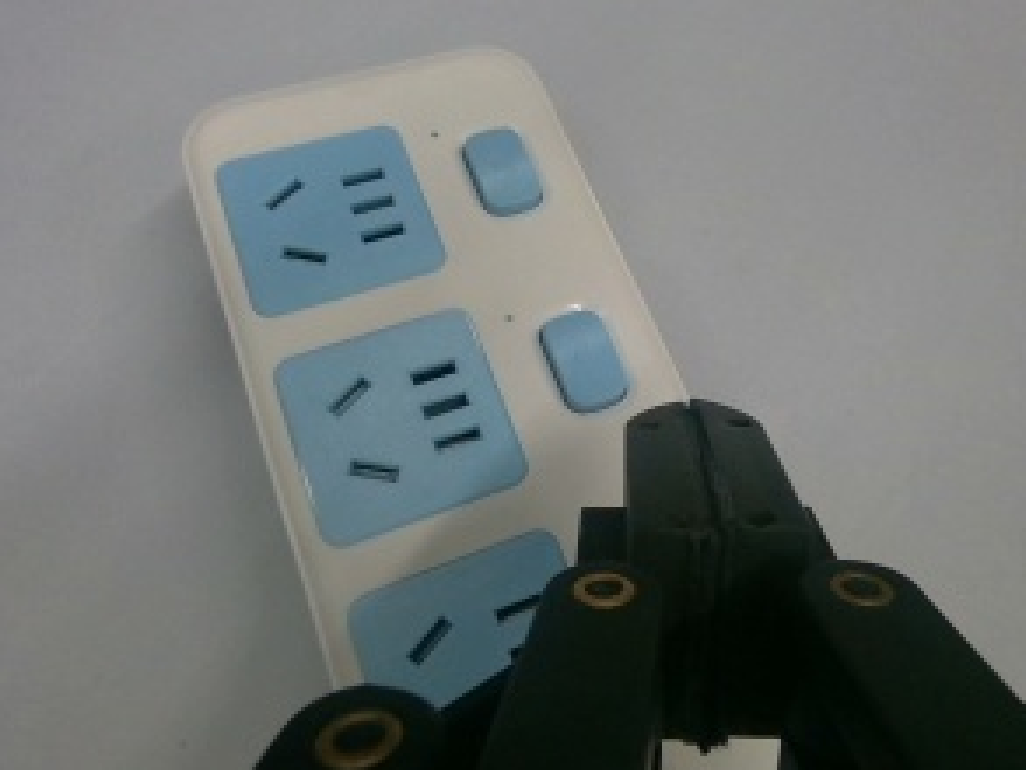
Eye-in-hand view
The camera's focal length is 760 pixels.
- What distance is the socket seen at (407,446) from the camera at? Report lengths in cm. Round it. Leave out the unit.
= 13
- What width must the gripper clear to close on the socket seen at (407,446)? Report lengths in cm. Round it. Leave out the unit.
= 3
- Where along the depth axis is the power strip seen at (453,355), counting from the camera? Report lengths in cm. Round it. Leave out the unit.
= 13
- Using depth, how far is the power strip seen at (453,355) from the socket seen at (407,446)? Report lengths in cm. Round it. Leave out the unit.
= 2
